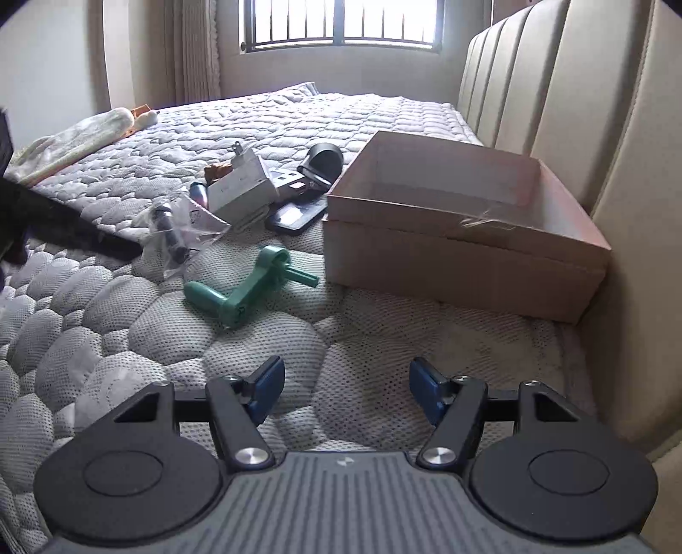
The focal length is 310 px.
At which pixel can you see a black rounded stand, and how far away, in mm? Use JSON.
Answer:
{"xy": [323, 160], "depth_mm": 343}

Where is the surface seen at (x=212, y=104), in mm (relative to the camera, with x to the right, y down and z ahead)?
(-570, -784, 1113)

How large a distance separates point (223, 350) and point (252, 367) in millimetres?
24

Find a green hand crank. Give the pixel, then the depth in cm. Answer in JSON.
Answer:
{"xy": [247, 290], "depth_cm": 19.9}

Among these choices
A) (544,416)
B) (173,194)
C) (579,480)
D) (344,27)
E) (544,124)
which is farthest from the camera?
(344,27)

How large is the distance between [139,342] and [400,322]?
17.7 centimetres

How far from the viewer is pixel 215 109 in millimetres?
953

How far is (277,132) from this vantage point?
0.599m

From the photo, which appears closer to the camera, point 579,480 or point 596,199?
point 579,480

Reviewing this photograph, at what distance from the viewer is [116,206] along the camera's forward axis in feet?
1.141

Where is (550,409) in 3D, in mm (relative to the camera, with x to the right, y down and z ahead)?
(58, 35, 72)

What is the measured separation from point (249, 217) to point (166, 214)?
0.274 feet

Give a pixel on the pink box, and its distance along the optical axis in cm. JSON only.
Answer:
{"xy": [464, 225], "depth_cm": 17.4}

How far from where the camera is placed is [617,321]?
14.8 centimetres

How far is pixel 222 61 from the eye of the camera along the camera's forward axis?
1.798 metres

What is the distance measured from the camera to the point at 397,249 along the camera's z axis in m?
0.200

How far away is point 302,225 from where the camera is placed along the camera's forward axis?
28.1 centimetres

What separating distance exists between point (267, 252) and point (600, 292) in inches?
9.49

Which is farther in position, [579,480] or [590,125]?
[590,125]

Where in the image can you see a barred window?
(341, 21)

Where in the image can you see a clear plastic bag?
(170,235)

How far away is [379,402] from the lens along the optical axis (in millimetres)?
162

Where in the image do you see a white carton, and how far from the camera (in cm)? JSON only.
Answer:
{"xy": [242, 187], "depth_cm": 28.6}
